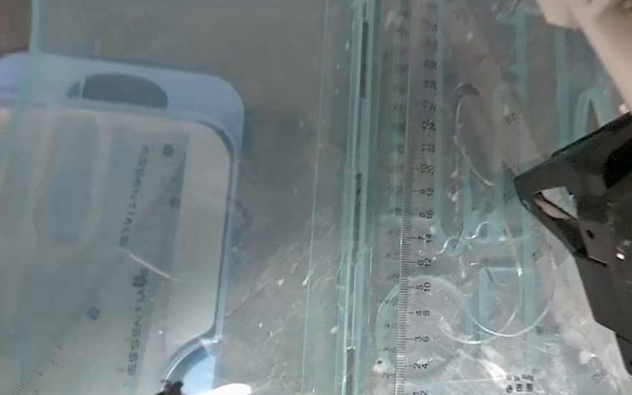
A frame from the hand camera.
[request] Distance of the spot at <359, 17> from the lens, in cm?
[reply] 26.0cm.
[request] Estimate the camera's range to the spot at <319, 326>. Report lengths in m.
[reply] Looks like 0.239m.
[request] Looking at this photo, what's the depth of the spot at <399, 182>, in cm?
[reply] Close to 25.1cm.
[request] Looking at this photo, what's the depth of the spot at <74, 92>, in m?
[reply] 0.224m.
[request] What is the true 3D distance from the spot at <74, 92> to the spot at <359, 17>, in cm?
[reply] About 13.5cm.
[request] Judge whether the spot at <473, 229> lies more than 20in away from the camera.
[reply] no
